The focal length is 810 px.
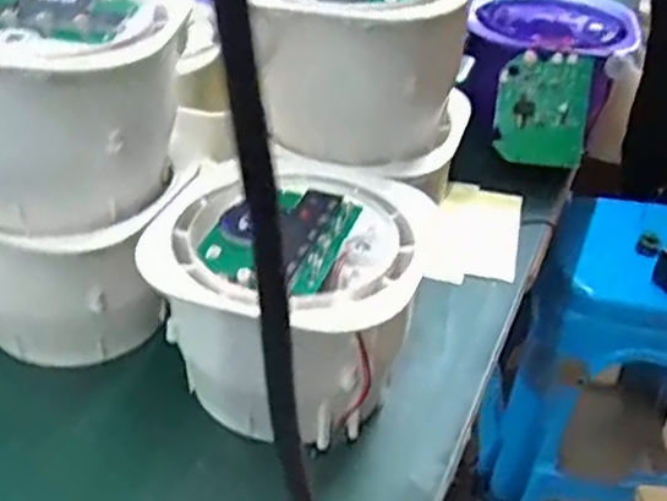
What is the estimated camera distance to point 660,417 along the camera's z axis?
1618mm

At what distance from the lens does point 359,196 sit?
441 mm

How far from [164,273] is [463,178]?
0.329 m

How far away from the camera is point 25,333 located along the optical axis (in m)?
0.441

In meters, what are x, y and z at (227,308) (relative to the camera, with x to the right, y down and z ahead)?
(-0.047, 0.026, 0.358)

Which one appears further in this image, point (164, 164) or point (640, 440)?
point (640, 440)

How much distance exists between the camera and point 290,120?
1.501 ft

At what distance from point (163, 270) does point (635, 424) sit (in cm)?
145.0

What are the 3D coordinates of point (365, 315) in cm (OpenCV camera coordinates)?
(1.4, 2.9, 36.2)

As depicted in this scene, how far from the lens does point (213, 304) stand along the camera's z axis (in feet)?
1.184

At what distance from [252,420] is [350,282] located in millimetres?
94

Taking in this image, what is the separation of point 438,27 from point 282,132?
11.5 centimetres

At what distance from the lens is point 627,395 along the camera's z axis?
160.4 centimetres

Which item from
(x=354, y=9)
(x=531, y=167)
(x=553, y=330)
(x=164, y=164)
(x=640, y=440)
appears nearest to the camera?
(x=354, y=9)

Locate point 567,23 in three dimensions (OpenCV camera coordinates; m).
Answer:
(0.187, -0.182, 0.658)

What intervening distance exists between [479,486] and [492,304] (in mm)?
855

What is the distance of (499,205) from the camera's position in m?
0.631

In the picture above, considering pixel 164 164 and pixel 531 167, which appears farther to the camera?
pixel 531 167

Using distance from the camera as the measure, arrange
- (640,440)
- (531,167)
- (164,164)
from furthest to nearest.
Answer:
1. (640,440)
2. (531,167)
3. (164,164)

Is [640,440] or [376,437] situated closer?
[376,437]

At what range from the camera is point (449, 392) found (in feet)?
1.505

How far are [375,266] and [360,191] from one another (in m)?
0.069

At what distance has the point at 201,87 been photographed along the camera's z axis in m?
0.557
